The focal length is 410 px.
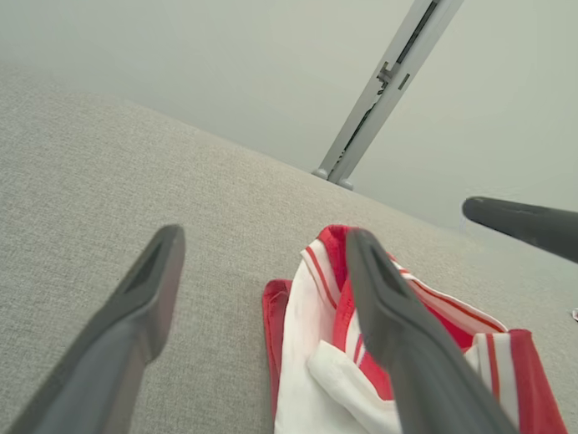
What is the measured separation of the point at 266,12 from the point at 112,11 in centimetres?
28.9

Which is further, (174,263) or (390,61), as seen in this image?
(390,61)

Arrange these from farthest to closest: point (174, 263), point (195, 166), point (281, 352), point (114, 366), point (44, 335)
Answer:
point (195, 166) > point (281, 352) > point (44, 335) > point (174, 263) > point (114, 366)

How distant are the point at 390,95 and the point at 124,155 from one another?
2.135ft

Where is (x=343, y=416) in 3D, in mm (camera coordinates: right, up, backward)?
(31, -114, -234)

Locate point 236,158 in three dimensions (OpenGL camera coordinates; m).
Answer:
(-0.062, 0.070, -0.476)

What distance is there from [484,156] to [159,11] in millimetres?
759

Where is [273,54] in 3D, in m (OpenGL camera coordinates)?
(-0.031, 0.321, -0.802)

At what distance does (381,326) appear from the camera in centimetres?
8.3

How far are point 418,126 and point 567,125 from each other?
1.062 ft

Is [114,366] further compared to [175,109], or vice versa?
[175,109]

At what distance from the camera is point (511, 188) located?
3.305 feet

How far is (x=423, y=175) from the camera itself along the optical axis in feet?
3.21

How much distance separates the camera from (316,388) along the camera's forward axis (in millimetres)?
235

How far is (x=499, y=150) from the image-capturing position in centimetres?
95.3

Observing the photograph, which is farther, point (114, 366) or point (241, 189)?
point (241, 189)

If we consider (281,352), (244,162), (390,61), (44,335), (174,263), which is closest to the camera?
(174,263)

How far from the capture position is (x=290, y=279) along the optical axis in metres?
0.33

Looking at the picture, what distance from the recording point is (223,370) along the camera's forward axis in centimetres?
24.1

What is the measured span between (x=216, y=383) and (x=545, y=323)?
1.399 feet

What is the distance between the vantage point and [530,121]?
918mm

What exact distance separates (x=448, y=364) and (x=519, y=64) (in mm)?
947

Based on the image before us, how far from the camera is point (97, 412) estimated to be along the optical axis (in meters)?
0.06
